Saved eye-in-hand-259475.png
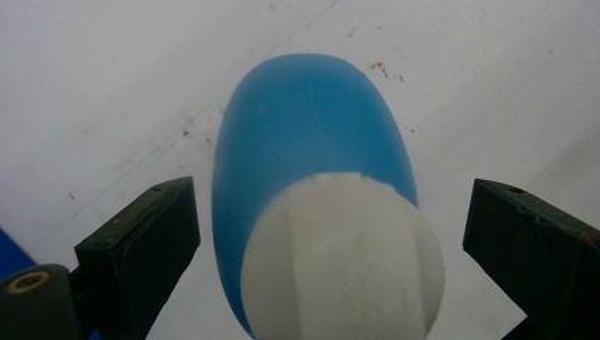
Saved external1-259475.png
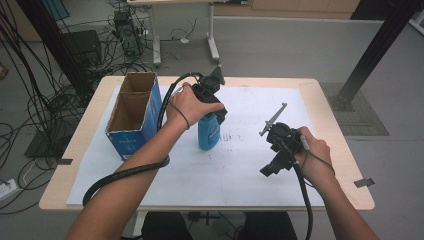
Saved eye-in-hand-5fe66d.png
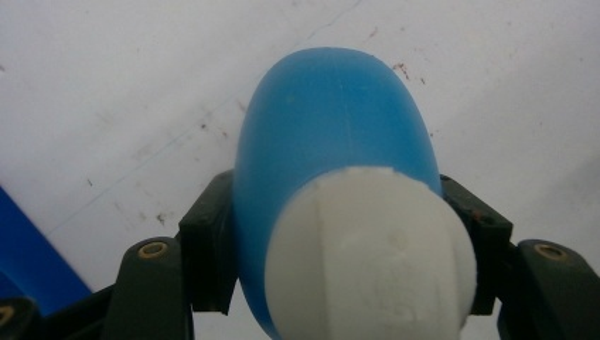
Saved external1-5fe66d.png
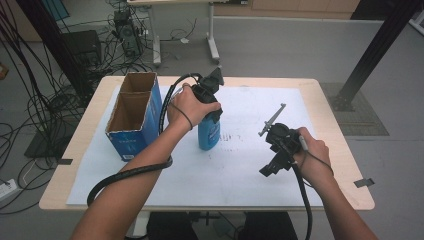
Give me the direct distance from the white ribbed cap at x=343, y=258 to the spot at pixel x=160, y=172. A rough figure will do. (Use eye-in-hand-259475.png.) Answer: Around 8 in, point to point.
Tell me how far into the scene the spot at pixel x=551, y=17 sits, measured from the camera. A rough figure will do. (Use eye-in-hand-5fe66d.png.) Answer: It's about 9 in away.
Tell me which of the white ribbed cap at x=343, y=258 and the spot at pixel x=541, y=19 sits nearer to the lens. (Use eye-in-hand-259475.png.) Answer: The nearer one is the white ribbed cap at x=343, y=258.
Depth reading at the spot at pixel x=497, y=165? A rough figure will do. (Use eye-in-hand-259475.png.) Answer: 10 in.
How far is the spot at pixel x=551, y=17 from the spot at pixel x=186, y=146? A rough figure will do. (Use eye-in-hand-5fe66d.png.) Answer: My estimate is 12 in.
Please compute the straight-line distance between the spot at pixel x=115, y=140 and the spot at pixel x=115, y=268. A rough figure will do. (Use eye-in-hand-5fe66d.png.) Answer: 4 in or so.
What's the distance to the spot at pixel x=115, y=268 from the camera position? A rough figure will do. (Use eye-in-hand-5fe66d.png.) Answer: Around 9 in.
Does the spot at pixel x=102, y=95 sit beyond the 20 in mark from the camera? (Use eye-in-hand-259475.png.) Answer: No
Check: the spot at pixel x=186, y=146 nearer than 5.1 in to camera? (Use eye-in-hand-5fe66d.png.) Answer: No
